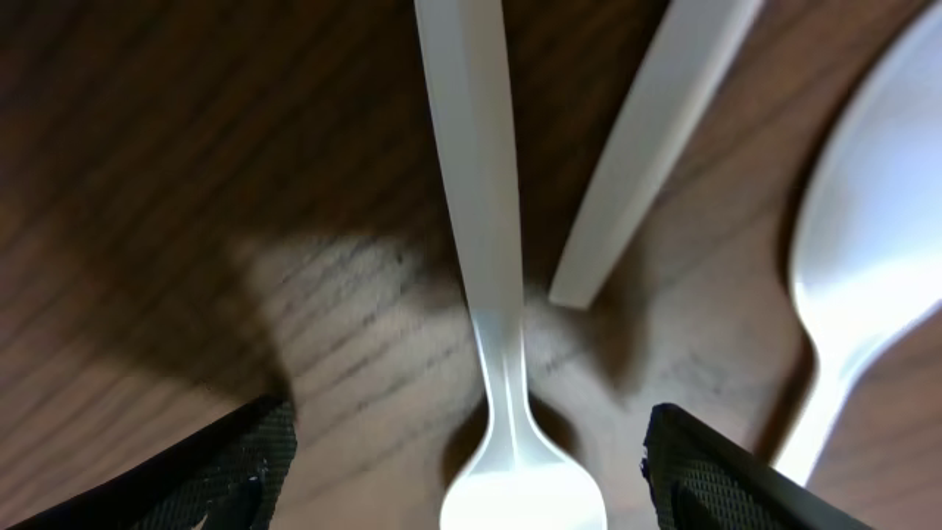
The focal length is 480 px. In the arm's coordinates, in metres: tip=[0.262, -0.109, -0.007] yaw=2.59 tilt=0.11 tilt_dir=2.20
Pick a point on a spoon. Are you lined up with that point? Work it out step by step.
Spoon: pixel (869, 233)
Going straight down, the gripper lands at: (462, 411)
Gap right in the image ~ 0.074 m
Gap up in the image ~ 0.041 m
Image right, in the arm's axes = (cos(yaw), sin(yaw)) = (cos(2.59), sin(2.59)) = (-0.852, 0.524)
Image up, in the arm's axes = (-sin(yaw), cos(yaw)) = (-0.524, -0.852)
Move = gap right * image right + gap up * image up = 0.074 * (-0.852, 0.524) + 0.041 * (-0.524, -0.852) = (-0.085, 0.004) m
Goal = tip + move = (0.262, -0.109) + (-0.085, 0.004) = (0.177, -0.105) m
Length of the move = sqrt((-0.085)**2 + 0.004**2) = 0.085 m
Lined up (within 0.02 m)? 0.085 >= 0.02, so no
